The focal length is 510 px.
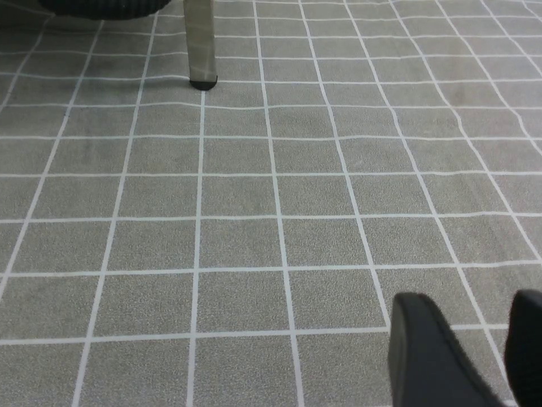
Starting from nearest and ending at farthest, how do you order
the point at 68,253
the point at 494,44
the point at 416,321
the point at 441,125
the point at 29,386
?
the point at 416,321 → the point at 29,386 → the point at 68,253 → the point at 441,125 → the point at 494,44

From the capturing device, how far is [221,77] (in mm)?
434

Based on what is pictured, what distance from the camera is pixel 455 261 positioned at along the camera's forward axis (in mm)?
300

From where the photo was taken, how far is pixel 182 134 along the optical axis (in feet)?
1.21

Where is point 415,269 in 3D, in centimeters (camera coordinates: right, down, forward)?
(8.2, 3.8, 29.2)

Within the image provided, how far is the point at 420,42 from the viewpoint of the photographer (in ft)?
1.68

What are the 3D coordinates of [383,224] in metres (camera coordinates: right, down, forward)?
(0.070, 0.013, 0.318)

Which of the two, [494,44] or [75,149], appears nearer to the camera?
[75,149]

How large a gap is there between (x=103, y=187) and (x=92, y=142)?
0.05 meters

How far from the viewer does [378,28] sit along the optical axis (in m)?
0.53

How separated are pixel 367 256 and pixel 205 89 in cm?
20.4

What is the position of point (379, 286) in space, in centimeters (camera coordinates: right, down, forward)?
(6.0, 4.6, 28.1)

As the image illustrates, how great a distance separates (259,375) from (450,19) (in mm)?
466

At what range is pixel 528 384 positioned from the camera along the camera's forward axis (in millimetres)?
101

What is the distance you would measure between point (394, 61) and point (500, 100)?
0.327 feet

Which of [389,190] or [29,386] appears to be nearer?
[29,386]

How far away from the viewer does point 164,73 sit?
16.89 inches

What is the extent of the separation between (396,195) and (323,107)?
0.363 ft

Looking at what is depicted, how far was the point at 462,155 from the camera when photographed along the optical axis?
379 millimetres

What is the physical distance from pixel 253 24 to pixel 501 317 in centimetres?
36.9

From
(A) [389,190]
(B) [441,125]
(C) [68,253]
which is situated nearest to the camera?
(C) [68,253]

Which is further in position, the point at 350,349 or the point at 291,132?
the point at 291,132

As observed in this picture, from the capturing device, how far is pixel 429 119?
0.41 m
